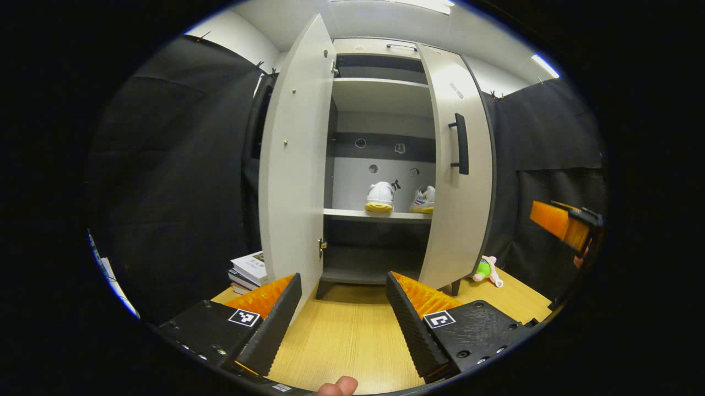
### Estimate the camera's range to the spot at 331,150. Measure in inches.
22.0in from the camera.

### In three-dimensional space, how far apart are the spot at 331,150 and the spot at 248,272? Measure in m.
Estimated: 0.513m.

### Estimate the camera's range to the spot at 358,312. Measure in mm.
I'd estimate 438mm.

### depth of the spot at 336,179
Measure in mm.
695mm.

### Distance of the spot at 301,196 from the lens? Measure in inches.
Close to 11.5in.

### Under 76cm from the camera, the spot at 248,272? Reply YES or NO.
YES

